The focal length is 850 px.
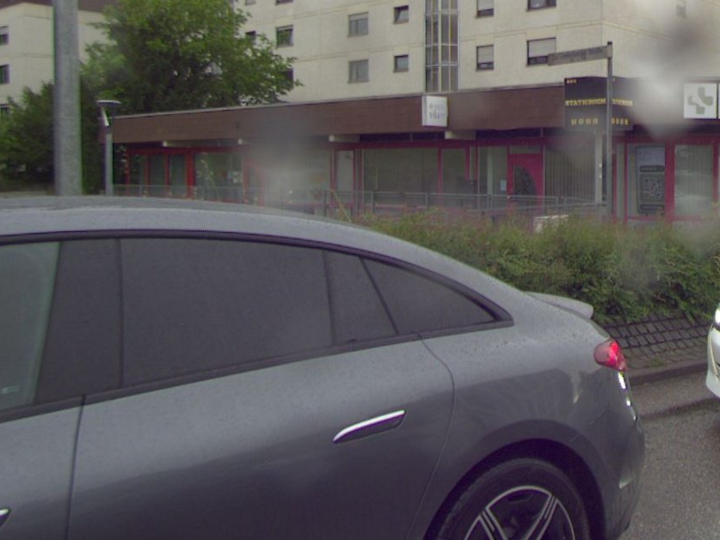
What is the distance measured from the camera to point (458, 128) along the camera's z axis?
79.9 ft

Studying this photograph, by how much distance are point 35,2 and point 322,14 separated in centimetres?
2253

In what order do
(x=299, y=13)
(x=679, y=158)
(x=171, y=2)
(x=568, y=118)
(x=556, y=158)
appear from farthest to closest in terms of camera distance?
(x=299, y=13), (x=171, y=2), (x=556, y=158), (x=679, y=158), (x=568, y=118)

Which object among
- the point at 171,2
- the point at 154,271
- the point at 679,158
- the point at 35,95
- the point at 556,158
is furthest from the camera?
the point at 35,95

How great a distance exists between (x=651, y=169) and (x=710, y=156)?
153 cm

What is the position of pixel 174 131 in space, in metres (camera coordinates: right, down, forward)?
(-7.20, -5.33, 35.01)

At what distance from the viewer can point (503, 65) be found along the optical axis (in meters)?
42.8

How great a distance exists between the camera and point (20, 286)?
92.3 inches

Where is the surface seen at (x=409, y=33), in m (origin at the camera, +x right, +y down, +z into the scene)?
(2.75, -12.82, 47.66)

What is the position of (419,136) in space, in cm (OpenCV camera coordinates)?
(187, -405, 2673)

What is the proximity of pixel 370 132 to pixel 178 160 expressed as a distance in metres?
12.4

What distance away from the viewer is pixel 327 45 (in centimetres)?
5296

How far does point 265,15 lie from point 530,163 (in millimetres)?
37862

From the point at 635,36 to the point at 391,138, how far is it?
19.0 metres

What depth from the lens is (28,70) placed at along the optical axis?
208 ft

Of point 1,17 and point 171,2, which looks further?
point 1,17

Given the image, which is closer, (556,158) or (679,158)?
(679,158)

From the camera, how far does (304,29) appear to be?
5440 cm

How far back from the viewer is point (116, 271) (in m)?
2.23

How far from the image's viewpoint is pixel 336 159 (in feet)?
98.4

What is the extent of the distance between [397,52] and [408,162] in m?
22.8

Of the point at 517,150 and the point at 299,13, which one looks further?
the point at 299,13

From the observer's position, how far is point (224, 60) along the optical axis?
138 ft
